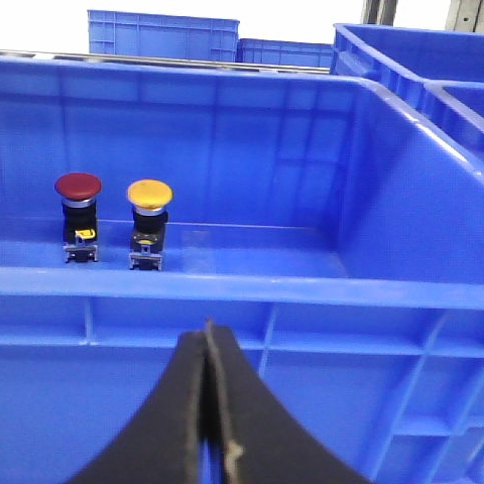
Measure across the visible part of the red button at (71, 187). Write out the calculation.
True size ≈ 3.7 cm
Opposite edges: (54, 187), (101, 187)
Size in the image = 101 - 54 = 47 px
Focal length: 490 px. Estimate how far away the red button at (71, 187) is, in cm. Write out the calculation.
Depth = focal length * true size / size in the image = 490 * 3.7 / 47 = 38.6 cm
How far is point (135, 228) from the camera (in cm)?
41.5
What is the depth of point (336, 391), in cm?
20.2
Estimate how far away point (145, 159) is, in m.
0.46
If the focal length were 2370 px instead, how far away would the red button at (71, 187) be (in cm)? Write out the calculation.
Depth = focal length * true size / size in the image = 2370 * 3.7 / 47 = 186.6 cm
